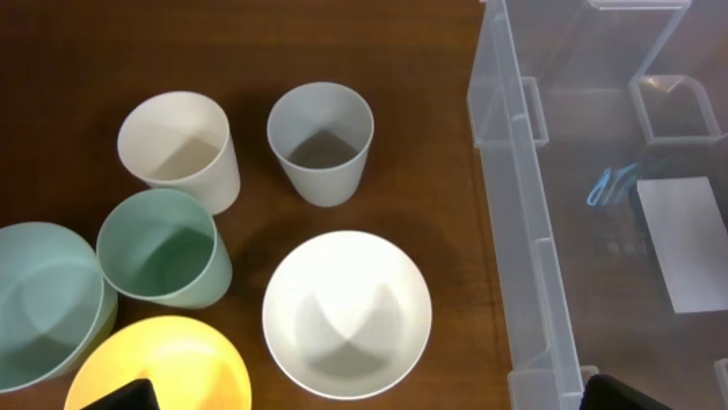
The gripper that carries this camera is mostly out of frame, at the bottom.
Input: The green cup at (29, 299) right of the gripper? True or false?
Output: False
Input: how much to nudge the hand left or right for the white bowl at (349, 300)
Round it. Tell me briefly.
Output: About 2 cm left.
Input: Please identify which of the yellow bowl at (167, 348) and the white cup at (176, 151) is closest to the gripper fingertips. Tell me briefly.
Output: Nearer: the yellow bowl
Input: Would a 30 cm advance of the TCP along its approach vector fall short of the white bowl at (349, 300)? True or false?
Output: False
